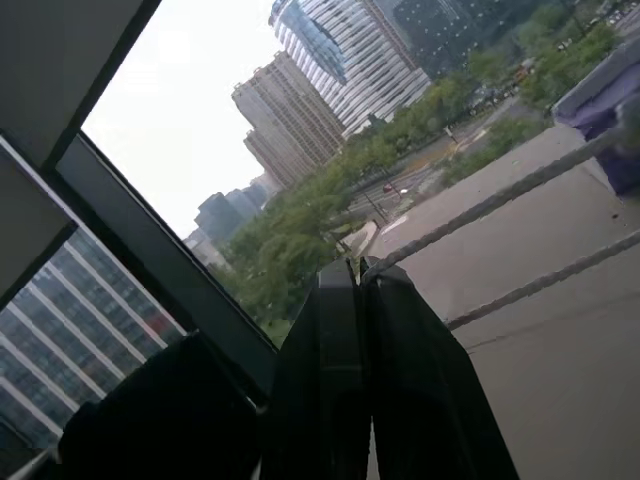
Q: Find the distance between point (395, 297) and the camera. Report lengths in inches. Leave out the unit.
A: 3.0
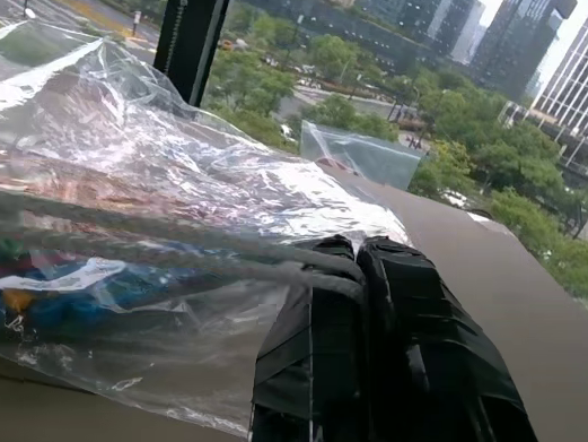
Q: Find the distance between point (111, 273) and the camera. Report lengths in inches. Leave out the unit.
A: 7.7
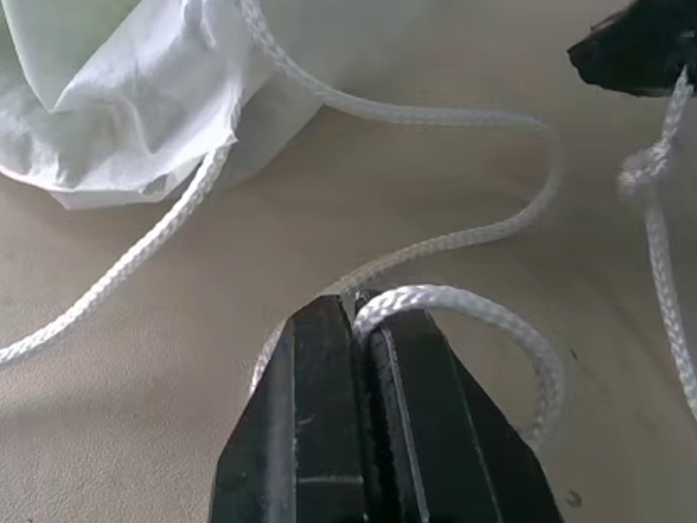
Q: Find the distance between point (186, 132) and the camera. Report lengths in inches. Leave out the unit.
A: 4.6
